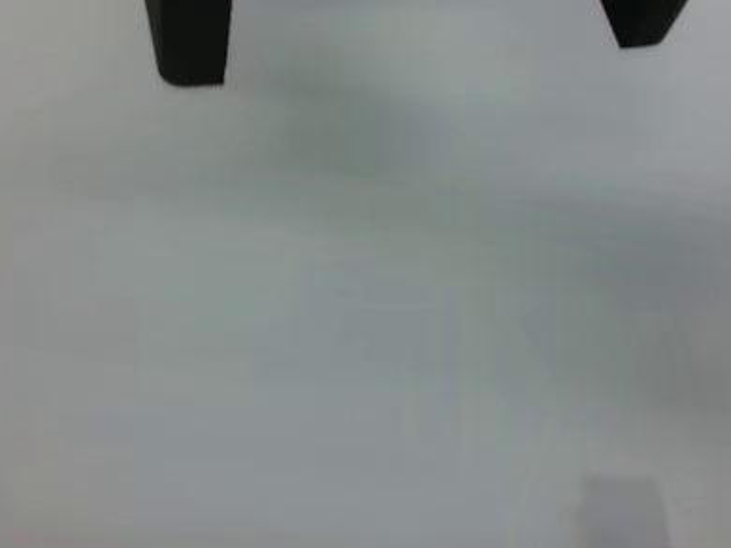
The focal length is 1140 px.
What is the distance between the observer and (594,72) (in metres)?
0.283

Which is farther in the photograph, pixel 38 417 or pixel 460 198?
pixel 460 198

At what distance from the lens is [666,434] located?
22.1 cm

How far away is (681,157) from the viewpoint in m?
0.266

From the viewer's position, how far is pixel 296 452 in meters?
0.215

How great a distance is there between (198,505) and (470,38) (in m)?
0.141

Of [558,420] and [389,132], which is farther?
[389,132]

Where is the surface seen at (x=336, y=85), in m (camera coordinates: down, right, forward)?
(-0.046, -0.007, 0.275)

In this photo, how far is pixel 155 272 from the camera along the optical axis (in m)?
0.239

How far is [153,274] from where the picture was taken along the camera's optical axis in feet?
0.784

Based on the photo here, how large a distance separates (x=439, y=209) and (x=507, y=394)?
49mm

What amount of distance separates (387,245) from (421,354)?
2.9cm

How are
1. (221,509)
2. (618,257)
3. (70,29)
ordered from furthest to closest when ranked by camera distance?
1. (70,29)
2. (618,257)
3. (221,509)

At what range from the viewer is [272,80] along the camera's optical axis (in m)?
0.275

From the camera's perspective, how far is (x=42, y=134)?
0.857 ft

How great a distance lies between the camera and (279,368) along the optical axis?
226 mm

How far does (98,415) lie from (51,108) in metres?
0.084

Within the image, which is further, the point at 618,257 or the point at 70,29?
the point at 70,29

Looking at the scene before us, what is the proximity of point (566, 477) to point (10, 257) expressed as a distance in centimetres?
12.2

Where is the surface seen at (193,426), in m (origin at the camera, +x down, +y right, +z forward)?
(0.029, -0.033, 0.218)

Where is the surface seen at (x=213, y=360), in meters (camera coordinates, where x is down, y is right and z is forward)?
(0.017, -0.030, 0.227)

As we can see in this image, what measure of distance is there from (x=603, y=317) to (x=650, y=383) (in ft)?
0.058

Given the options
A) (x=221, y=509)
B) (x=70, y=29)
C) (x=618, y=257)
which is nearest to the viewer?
(x=221, y=509)
